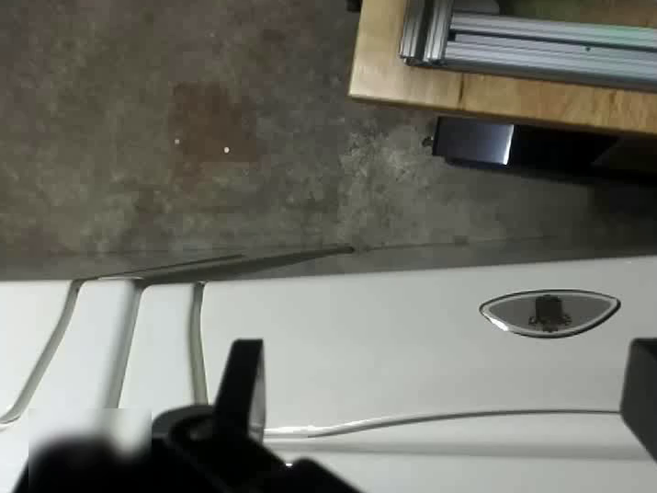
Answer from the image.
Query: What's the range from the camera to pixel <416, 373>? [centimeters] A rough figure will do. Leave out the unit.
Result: 49
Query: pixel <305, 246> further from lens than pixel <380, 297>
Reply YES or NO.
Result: YES.
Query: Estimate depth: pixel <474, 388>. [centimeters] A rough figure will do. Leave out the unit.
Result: 48
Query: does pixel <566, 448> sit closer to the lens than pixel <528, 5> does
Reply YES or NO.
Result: YES.
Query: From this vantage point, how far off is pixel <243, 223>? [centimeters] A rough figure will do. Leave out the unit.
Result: 154
